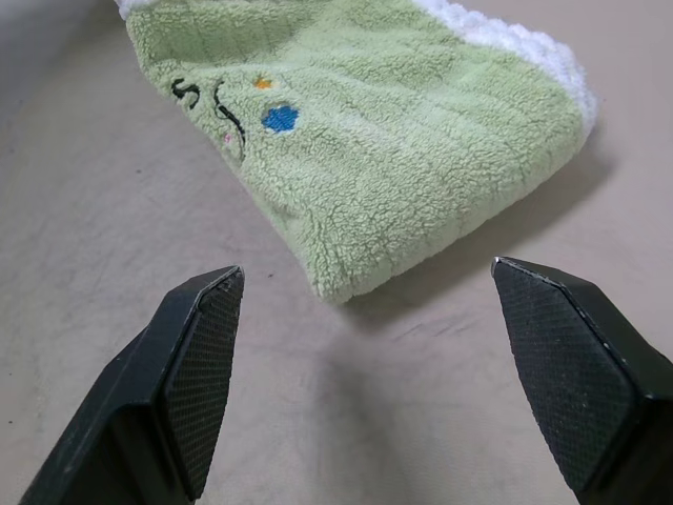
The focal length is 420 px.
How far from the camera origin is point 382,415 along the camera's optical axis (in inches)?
4.81

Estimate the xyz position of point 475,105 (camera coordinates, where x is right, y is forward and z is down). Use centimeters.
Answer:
(5.0, 14.3, -5.1)

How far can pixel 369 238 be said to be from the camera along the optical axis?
11.9cm

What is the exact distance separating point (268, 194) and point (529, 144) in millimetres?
85

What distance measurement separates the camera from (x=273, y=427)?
12.3 centimetres

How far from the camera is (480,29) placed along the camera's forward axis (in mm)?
169

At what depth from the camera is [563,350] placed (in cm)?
7.2

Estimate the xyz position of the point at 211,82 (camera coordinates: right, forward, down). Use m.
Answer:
(-0.045, 0.155, -0.064)

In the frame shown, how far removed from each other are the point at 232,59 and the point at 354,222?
106mm

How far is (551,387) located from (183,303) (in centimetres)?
6.9

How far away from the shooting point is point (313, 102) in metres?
0.150

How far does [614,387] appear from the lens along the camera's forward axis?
2.37 inches

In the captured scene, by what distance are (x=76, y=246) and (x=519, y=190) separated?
0.549 feet

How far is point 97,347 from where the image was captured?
0.461ft

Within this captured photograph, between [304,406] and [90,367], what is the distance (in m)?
0.074

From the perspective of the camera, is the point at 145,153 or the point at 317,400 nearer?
the point at 317,400

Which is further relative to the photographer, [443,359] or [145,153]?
[145,153]

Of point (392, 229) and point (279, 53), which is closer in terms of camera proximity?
point (392, 229)

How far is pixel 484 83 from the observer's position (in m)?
0.151

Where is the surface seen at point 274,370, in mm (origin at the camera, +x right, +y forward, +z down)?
(-18, 131, 38)

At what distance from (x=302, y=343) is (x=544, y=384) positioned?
75 mm
